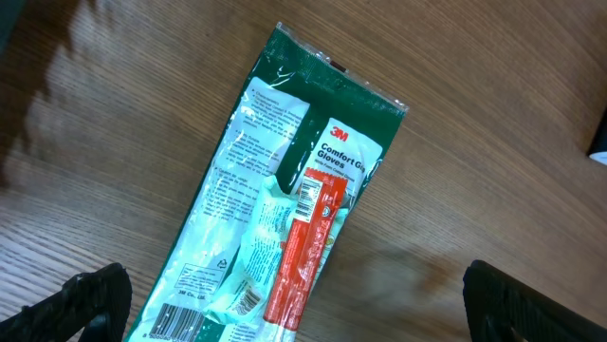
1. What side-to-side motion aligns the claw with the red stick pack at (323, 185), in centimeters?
right 1.5 centimeters
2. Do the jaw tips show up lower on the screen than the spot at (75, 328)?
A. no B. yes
A. no
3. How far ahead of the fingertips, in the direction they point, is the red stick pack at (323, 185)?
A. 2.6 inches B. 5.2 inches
B. 5.2 inches
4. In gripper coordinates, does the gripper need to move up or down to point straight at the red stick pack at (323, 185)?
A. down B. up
A. down
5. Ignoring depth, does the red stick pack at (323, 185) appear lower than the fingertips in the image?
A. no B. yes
A. no
